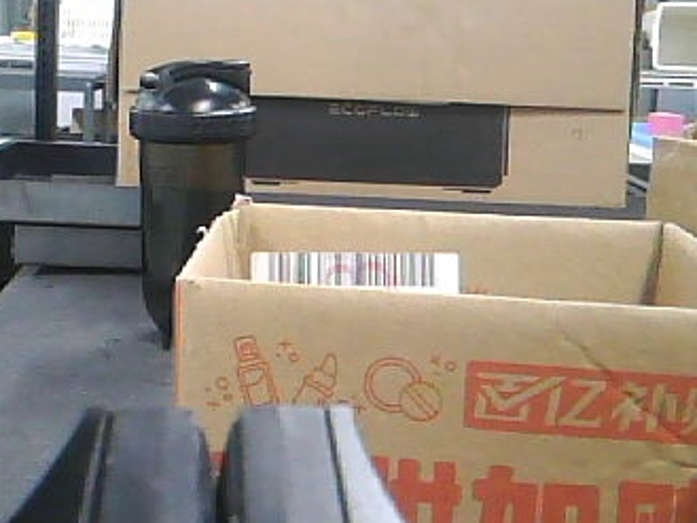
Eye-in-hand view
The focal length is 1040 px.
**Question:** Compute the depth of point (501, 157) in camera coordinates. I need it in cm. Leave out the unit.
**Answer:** 98.6

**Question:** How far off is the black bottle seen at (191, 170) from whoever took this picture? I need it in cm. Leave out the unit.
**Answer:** 66.6

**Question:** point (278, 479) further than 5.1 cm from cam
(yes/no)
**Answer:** yes

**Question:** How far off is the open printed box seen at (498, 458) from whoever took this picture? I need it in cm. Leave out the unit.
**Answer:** 32.5

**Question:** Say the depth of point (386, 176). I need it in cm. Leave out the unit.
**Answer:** 96.9

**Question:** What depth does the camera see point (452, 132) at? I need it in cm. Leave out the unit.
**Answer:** 97.7

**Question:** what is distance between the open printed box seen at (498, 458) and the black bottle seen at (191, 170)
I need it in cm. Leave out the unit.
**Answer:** 38.8

